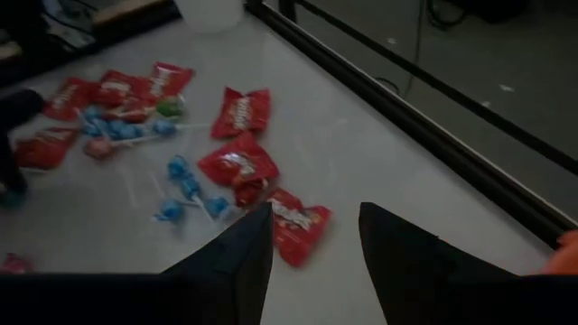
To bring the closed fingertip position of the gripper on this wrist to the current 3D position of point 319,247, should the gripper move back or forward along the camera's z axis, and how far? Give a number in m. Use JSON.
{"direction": "forward", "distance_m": 0.171}

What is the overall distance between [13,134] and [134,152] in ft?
0.696

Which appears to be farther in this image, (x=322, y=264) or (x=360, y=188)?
(x=360, y=188)

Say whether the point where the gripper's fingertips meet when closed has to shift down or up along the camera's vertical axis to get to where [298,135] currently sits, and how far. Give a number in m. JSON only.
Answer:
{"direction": "up", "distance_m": 0.054}

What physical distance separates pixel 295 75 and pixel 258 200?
21.6cm

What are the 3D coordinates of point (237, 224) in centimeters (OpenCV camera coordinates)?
(-1.5, 1.7, 8.5)

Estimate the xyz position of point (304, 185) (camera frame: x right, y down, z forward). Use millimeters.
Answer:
(14, 23, 322)

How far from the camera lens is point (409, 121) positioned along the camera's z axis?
34.3cm

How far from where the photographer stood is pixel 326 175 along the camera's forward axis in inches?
12.88

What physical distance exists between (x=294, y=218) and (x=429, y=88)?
1.570 meters

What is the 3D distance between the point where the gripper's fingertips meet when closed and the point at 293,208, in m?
0.182

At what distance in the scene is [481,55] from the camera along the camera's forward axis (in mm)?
1689

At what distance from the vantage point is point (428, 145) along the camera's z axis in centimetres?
32.8

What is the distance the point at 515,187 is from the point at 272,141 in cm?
25.7

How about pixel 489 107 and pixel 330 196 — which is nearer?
pixel 330 196

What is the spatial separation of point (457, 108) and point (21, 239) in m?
1.657

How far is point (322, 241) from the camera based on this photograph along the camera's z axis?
11.15 inches

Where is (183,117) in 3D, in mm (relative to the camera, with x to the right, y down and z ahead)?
(-150, -65, 409)

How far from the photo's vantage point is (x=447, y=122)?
1.430m

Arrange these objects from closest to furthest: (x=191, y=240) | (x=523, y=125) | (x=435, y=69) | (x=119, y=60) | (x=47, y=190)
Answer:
1. (x=191, y=240)
2. (x=47, y=190)
3. (x=119, y=60)
4. (x=523, y=125)
5. (x=435, y=69)

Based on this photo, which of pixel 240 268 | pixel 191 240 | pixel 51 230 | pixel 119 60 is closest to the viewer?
pixel 240 268

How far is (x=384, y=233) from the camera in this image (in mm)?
84

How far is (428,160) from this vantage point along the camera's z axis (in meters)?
0.323

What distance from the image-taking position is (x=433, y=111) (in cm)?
148.0

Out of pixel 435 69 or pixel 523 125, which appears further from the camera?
pixel 435 69

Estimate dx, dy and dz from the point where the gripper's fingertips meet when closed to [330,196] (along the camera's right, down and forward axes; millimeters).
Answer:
(30, 15, 202)

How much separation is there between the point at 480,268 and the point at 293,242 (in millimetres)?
215
